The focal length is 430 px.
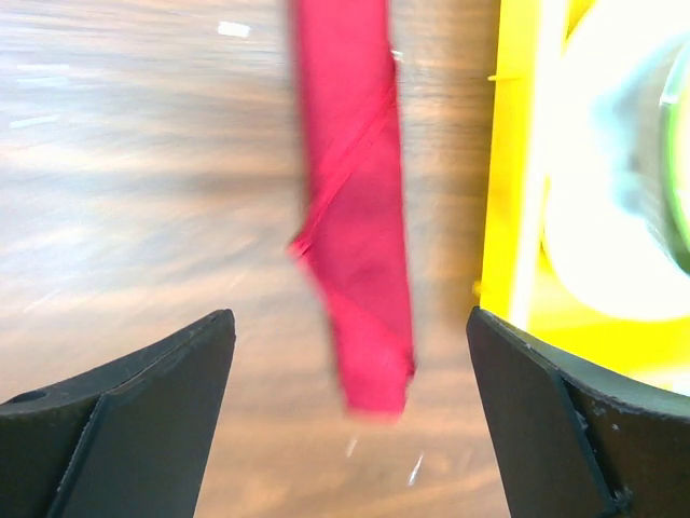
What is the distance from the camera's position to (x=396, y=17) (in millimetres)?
225

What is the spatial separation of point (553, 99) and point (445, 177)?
0.081 meters

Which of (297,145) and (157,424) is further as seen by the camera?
(297,145)

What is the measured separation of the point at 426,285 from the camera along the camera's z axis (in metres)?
0.285

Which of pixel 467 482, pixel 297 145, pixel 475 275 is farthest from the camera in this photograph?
pixel 467 482

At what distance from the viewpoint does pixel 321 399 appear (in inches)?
11.89

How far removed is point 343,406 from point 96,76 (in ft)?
0.823

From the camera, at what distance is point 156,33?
0.683ft

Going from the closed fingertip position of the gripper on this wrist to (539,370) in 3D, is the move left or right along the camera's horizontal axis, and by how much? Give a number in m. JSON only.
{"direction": "right", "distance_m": 0.042}

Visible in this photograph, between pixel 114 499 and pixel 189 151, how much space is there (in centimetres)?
19.1

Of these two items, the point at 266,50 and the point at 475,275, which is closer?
the point at 266,50

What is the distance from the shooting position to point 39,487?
61mm

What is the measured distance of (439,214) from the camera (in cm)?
26.9

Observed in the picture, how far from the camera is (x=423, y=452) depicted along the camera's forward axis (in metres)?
0.339

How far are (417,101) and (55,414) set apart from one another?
0.754ft

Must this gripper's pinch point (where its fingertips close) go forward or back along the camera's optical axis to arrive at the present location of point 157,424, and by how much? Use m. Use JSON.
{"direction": "back", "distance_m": 0.057}

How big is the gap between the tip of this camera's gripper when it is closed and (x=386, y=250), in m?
0.109

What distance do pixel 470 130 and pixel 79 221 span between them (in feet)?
0.753

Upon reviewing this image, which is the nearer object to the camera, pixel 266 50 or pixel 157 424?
pixel 157 424

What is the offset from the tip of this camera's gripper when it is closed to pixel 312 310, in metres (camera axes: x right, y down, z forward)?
(-0.026, 0.011, 0.127)

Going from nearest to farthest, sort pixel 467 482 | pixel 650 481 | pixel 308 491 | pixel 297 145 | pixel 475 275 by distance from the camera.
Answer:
pixel 650 481 < pixel 297 145 < pixel 475 275 < pixel 308 491 < pixel 467 482

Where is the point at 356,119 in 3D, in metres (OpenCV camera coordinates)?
(0.001, -0.079, 0.227)

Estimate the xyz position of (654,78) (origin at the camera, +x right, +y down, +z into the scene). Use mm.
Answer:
(142, -88, 198)

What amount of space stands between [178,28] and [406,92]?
0.123m

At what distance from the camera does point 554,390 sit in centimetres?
8.5

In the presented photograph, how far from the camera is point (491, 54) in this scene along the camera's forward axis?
241 mm

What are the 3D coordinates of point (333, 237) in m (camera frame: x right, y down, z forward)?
(-0.011, -0.016, 0.244)
